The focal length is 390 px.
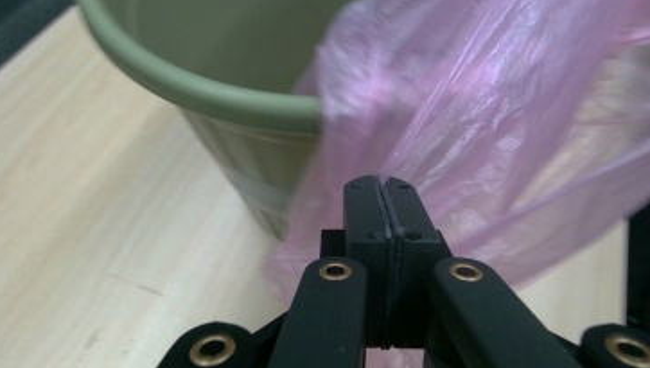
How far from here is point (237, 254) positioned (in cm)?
30.2

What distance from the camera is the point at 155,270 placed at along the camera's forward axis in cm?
29.9

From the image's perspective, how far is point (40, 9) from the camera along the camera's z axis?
59.27 inches

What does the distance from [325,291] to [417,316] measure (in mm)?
26

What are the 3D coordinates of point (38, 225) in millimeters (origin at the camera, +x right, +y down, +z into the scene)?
(-229, 33, 321)

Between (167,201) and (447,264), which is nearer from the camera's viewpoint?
(447,264)

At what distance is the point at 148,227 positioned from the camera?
1.038 ft

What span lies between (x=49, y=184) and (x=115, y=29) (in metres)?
0.265

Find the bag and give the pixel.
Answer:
(519, 101)

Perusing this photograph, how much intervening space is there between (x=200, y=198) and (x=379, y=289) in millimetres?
273

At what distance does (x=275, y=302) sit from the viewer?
0.284m

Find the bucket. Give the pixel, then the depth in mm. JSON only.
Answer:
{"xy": [232, 112], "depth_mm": 121}

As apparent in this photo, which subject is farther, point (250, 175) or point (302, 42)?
point (302, 42)

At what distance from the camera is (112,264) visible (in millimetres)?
302

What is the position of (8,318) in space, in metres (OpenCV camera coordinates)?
(-0.224, 0.096, 0.285)

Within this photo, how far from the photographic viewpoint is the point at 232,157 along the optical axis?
181 mm

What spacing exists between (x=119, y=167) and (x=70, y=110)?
0.299 ft

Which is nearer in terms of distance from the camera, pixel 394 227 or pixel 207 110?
pixel 394 227

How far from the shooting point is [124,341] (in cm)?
27.4
